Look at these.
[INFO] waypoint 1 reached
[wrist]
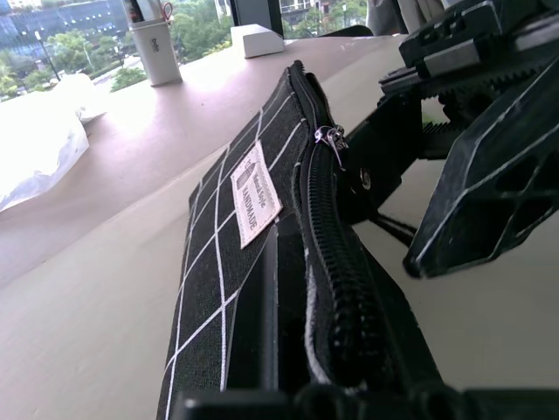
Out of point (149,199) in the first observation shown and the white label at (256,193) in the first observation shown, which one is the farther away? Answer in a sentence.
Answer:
Checking point (149,199) in the first observation shown against the white label at (256,193) in the first observation shown, the farther from the camera turns out to be point (149,199) in the first observation shown.
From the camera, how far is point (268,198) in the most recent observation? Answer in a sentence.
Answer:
Looking through the camera, point (268,198) in the most recent observation is about 5.4 in away.
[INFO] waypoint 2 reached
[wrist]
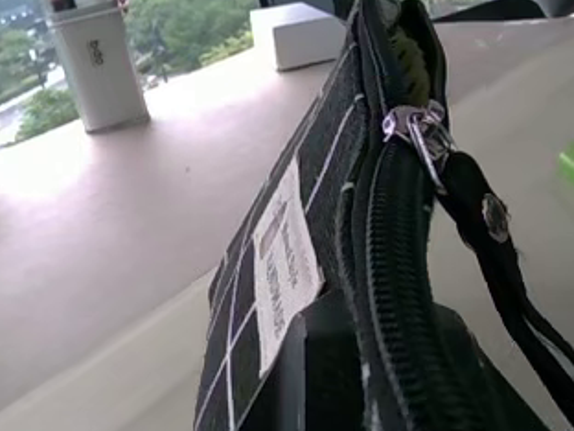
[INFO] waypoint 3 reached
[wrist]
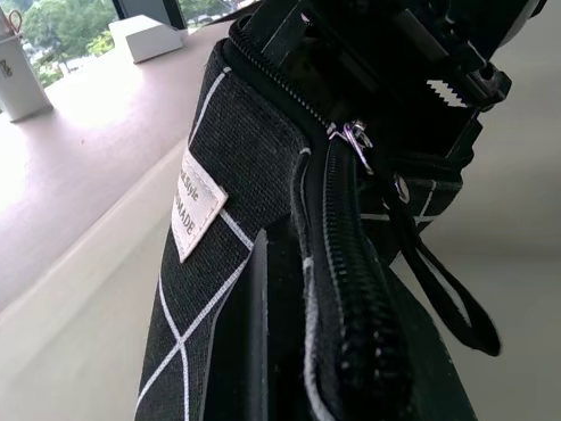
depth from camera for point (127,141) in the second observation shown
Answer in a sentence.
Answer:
The image puts point (127,141) in the second observation shown at a depth of 23.8 in.
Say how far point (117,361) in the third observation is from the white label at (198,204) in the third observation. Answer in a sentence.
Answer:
Measured point to point, point (117,361) in the third observation and the white label at (198,204) in the third observation are 4.7 in apart.
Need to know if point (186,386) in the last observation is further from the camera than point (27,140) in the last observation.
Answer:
no
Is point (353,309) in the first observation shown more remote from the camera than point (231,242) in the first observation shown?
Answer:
no
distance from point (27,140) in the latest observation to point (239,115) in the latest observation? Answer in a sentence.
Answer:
The straight-line distance between point (27,140) in the latest observation and point (239,115) in the latest observation is 18.3 in.
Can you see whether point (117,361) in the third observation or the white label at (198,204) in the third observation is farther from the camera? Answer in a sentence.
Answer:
Comparing the white label at (198,204) in the third observation and point (117,361) in the third observation, the more distant object is point (117,361) in the third observation.
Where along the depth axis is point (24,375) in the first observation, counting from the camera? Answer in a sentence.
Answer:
Point (24,375) in the first observation has a depth from the camera of 6.5 in.
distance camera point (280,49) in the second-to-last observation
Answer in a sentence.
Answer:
The depth of point (280,49) in the second-to-last observation is 28.5 in.
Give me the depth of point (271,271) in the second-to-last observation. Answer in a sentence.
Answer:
The depth of point (271,271) in the second-to-last observation is 5.6 in.
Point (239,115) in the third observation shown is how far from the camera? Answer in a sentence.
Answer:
The z-distance from the camera to point (239,115) in the third observation shown is 4.5 in.
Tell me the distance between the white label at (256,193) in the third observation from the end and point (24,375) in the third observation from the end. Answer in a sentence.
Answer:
The segment joining the white label at (256,193) in the third observation from the end and point (24,375) in the third observation from the end has a length of 5.7 in.
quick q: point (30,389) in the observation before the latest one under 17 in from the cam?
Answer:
yes
